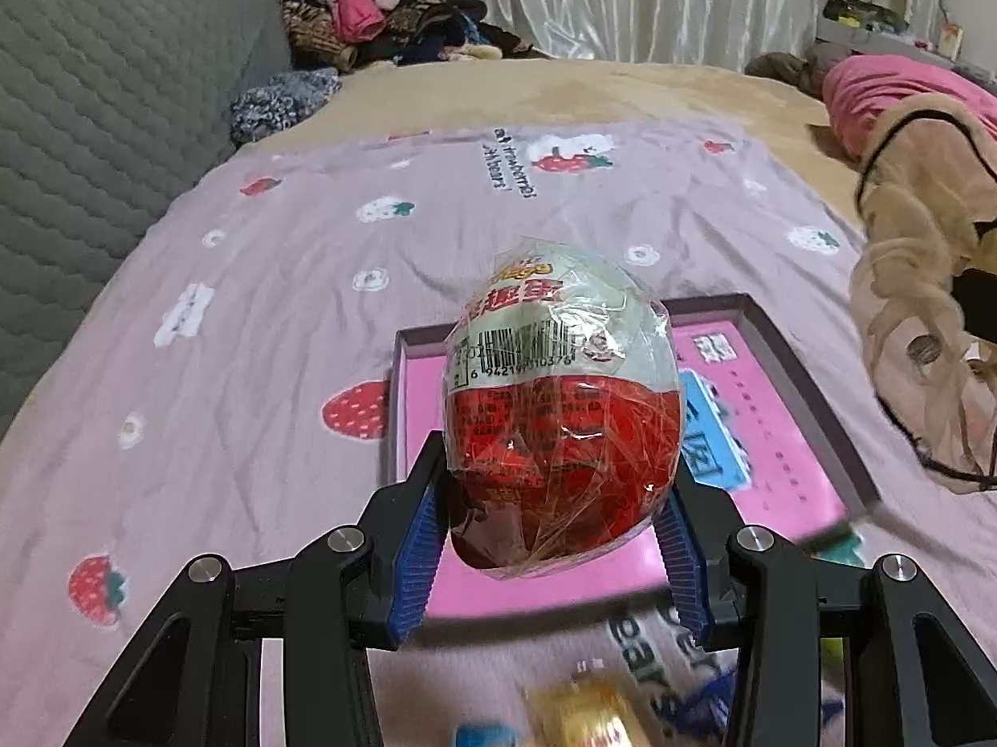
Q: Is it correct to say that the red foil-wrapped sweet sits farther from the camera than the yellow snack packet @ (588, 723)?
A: no
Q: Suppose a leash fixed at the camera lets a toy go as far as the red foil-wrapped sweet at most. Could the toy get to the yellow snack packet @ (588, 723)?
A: no
